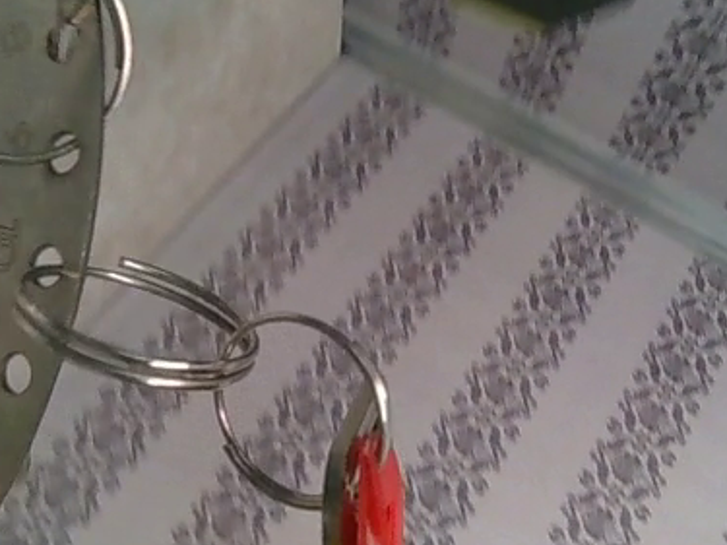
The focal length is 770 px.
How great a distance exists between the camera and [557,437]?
0.703m

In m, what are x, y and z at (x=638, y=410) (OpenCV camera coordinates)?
(0.265, 0.133, 0.722)

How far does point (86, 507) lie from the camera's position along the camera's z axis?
63.8 centimetres

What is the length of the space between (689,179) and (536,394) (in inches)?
11.05

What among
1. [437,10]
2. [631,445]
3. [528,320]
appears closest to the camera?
[631,445]

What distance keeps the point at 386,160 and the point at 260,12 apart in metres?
0.229

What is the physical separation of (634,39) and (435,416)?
1.292ft

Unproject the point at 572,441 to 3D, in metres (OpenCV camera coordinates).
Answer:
(0.196, 0.158, 0.703)

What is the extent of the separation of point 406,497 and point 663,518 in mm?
236

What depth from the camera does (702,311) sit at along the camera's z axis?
2.567ft

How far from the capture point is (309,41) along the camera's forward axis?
779mm

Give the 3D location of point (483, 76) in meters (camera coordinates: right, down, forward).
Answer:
(0.133, -0.214, 0.851)

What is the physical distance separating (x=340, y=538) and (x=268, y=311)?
682 millimetres

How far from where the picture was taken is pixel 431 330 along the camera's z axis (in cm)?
74.7

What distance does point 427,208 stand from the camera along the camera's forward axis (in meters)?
0.816

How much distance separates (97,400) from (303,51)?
0.393 m

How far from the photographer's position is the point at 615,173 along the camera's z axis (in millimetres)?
824

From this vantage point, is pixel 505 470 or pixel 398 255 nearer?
pixel 505 470

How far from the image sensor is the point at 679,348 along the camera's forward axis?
0.759 meters

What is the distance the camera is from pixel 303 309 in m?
0.747

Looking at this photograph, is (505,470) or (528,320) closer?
(505,470)

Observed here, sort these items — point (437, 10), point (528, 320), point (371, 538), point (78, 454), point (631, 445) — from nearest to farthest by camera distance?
point (371, 538)
point (78, 454)
point (631, 445)
point (528, 320)
point (437, 10)

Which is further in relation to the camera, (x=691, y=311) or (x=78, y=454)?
(x=691, y=311)
